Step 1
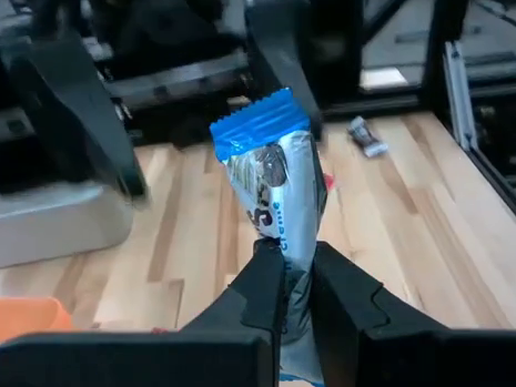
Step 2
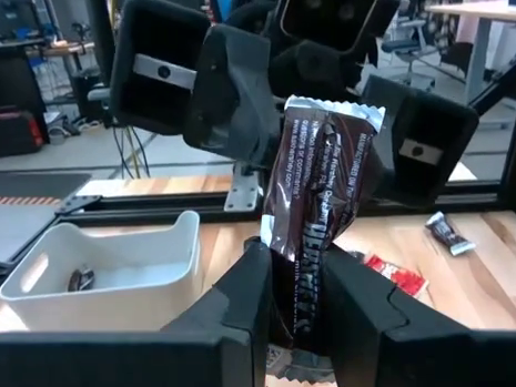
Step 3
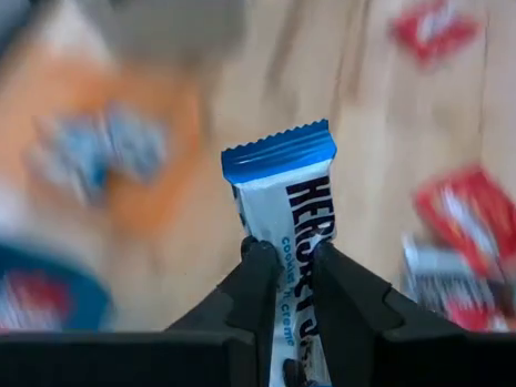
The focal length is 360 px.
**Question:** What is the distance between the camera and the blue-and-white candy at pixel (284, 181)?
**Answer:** 0.095 m

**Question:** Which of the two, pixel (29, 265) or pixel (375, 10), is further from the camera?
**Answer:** pixel (375, 10)

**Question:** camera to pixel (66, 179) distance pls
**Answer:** 0.331 m

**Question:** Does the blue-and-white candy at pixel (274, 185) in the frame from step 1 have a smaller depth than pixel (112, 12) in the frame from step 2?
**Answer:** yes

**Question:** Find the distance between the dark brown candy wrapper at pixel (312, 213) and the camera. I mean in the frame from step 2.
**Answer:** 0.099 m

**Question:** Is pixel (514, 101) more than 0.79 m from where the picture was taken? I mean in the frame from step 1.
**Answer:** no

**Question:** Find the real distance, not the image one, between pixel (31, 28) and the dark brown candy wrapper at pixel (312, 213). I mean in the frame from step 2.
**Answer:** 4.609 m

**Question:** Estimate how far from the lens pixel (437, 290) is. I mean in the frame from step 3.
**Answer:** 0.265 m

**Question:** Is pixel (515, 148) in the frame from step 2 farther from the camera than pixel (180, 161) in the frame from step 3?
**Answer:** yes

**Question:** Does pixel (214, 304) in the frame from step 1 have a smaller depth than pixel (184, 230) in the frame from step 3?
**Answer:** yes

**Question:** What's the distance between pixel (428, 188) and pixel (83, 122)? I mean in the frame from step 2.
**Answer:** 4.430 m

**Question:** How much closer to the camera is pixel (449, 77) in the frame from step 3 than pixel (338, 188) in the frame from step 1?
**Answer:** 0.092 m

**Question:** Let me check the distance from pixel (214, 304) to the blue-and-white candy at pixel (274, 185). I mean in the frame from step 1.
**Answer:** 0.042 m

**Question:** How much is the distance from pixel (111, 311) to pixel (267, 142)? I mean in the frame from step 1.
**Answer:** 0.325 m

